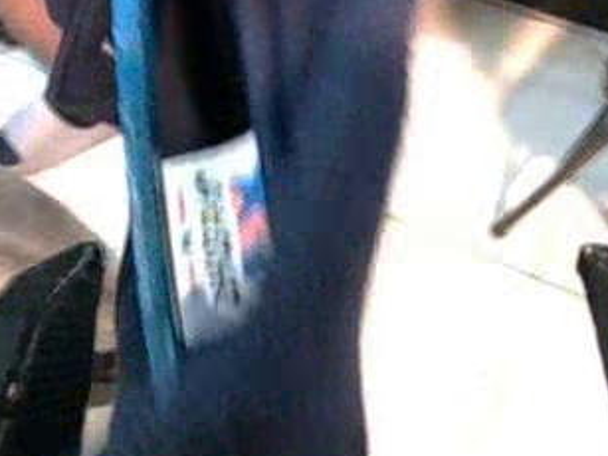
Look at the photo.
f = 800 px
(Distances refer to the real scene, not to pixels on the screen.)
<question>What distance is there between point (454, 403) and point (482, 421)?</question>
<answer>That's roughly 0.038 meters.</answer>
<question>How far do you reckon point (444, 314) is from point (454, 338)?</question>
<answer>About 0.034 meters apart.</answer>
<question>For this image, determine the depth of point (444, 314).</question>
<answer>1.060 meters, roughly.</answer>
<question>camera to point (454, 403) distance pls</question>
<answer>Somewhere near 1.010 meters.</answer>
